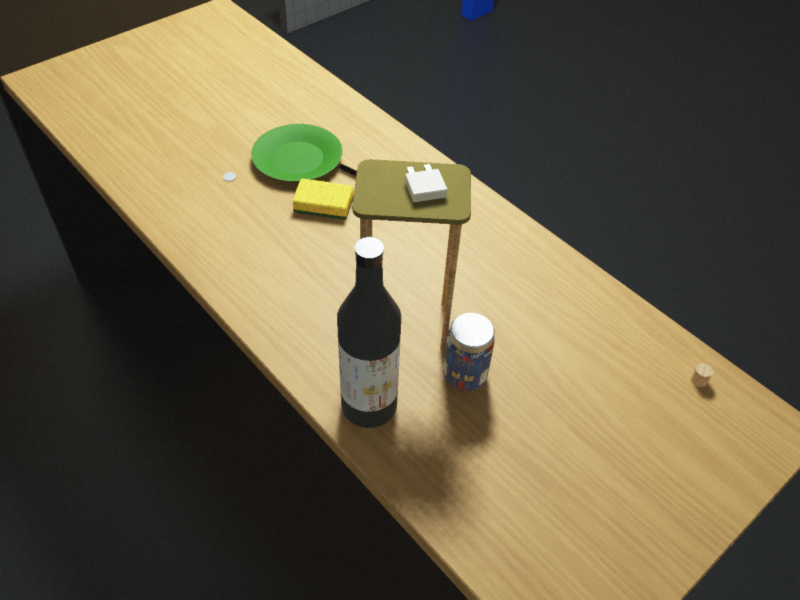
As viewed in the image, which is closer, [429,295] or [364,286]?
[364,286]

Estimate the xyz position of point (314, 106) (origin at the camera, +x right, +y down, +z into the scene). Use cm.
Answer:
(-16.4, -37.2, 148.4)

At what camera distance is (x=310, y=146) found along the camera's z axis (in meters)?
1.397

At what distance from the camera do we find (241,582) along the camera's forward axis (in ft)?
4.920

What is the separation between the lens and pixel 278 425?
1.731 m

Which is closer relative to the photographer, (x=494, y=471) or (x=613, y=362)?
(x=494, y=471)

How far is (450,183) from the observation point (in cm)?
94.9

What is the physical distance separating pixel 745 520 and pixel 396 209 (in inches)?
22.64

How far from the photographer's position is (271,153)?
1.379m

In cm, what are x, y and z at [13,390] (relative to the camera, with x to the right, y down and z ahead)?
(-88.6, 20.8, 177.0)

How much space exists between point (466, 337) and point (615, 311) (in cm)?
29.6

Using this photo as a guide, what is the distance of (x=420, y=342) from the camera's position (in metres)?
1.118

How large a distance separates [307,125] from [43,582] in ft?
3.314

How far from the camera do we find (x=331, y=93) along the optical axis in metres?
1.513

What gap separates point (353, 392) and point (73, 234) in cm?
118.1

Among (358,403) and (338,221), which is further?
(338,221)

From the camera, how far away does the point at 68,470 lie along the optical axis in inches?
64.71
